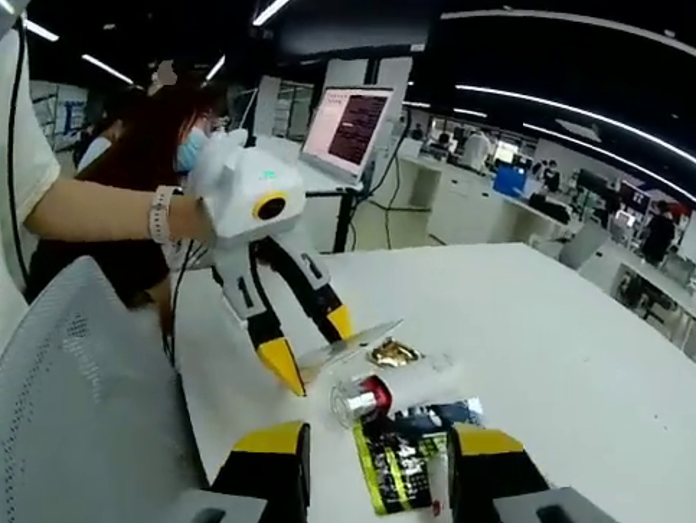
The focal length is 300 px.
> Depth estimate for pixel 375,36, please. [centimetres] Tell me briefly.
Along the camera's viewing axis, pixel 375,36 is 49.3 cm out.
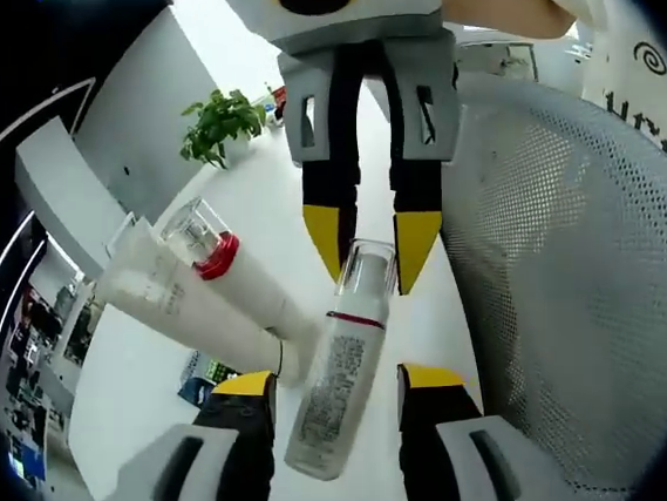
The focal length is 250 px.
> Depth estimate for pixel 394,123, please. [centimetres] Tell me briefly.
Along the camera's viewing axis, pixel 394,123 is 9.8 cm out.
